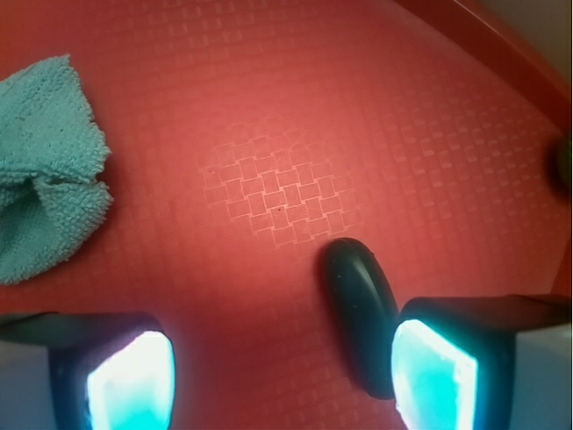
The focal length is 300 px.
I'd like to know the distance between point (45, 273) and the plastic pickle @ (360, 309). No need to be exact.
About 14 centimeters.
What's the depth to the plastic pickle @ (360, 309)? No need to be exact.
13 centimeters.
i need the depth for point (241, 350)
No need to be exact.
I'd say 14 centimeters.
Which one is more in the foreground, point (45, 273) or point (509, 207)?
It looks like point (45, 273) is nearer.
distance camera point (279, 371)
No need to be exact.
14 centimeters or so.
